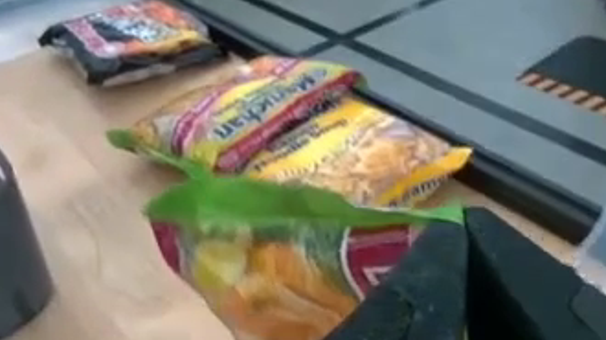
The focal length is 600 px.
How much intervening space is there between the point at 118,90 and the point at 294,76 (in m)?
0.187

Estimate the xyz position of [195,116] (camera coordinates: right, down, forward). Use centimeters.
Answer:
(-6.5, -3.4, 38.6)

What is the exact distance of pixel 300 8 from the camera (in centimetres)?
280.9

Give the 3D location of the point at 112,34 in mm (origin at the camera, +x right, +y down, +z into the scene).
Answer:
(-159, -117, 533)

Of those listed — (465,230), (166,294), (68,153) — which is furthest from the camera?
(68,153)

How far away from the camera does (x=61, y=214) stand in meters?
0.406

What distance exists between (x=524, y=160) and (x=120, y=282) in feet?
5.035

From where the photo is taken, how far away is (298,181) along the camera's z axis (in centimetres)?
34.1

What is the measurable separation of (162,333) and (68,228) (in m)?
0.115

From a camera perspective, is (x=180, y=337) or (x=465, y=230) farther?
(x=180, y=337)

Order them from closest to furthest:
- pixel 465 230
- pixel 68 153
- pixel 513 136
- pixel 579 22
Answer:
pixel 465 230
pixel 68 153
pixel 513 136
pixel 579 22

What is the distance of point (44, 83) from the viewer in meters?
0.553

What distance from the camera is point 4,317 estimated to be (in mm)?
325

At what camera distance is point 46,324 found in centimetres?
33.5

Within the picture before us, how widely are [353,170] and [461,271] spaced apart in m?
0.264

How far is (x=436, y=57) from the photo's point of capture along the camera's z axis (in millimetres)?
2251

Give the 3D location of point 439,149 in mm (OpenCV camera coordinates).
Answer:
(83, -12, 352)

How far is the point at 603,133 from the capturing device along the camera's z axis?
5.665 ft

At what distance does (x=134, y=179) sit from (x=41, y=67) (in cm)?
22.4

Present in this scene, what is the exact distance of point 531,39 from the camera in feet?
7.446

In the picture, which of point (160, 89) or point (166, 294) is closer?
point (166, 294)

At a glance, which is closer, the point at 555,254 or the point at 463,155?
the point at 555,254

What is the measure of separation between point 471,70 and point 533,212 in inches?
75.15
